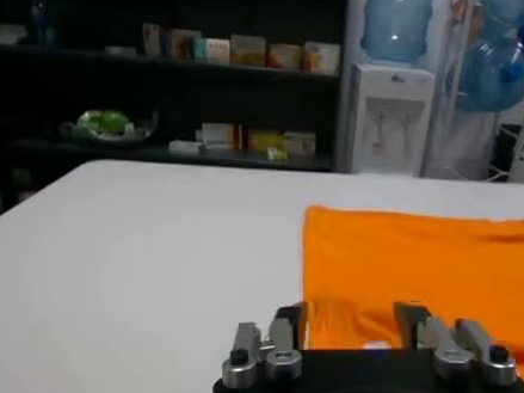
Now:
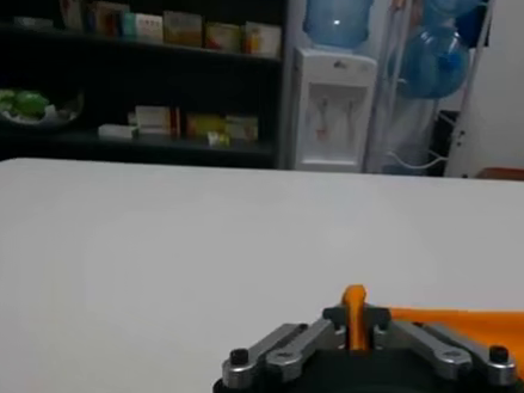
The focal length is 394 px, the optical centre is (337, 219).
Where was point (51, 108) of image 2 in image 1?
[130, 125]
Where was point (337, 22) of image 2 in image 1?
[395, 37]
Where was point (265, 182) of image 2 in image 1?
[321, 184]
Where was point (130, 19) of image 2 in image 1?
[201, 44]
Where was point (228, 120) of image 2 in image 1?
[286, 135]
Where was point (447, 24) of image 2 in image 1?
[509, 34]
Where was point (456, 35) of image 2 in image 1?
[519, 45]
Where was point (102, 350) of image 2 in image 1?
[158, 330]
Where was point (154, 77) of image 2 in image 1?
[220, 96]
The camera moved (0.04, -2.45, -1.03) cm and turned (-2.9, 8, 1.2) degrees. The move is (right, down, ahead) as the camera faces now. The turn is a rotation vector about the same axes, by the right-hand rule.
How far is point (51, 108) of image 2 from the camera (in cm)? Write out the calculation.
In image 1: (130, 125)
Lens distortion: small
With the camera's turn undone = (130, 125) rotated by (2.9, -8, -1.2) degrees = (48, 99)
Shift in y = 99 - 108 = -9 px, too small to triangulate
Depth by eye ≈ 145.7 cm
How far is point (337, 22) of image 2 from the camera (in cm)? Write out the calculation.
In image 1: (395, 37)
Lens distortion: small
With the camera's turn undone = (395, 37) rotated by (2.9, -8, -1.2) degrees = (336, 14)
Shift in y = 14 - 22 = -8 px, too small to triangulate
Depth by eye ≈ 151.2 cm
